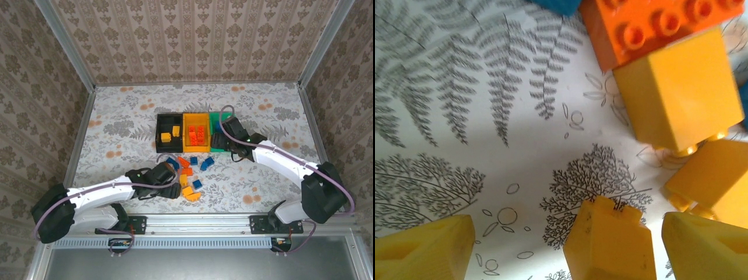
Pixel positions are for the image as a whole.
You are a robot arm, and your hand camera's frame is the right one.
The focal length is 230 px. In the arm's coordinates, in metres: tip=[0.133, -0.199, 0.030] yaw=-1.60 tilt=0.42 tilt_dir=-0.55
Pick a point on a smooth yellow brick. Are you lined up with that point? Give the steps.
Smooth yellow brick: at (608, 245)
Going straight down, the gripper lands at: (559, 206)
Error right in the image ≈ 0.014 m
Error up in the image ≈ -0.008 m
Image right, in the arm's axes = (cos(yaw), sin(yaw)) = (cos(-1.60), sin(-1.60)) = (-0.029, -1.000)
Image up, in the arm's axes = (-sin(yaw), cos(yaw)) = (1.000, -0.029)
Move = error right × image right + error up × image up = 0.014 × (-0.029, -1.000) + (-0.008) × (1.000, -0.029) = (-0.008, -0.014) m
Target = tip + move = (0.133, -0.199) + (-0.008, -0.014) = (0.125, -0.213) m
Length of the move = √((-0.008)² + (-0.014)²) = 0.016 m
Lined up (within 0.02 m)? 0.016 < 0.02, so yes
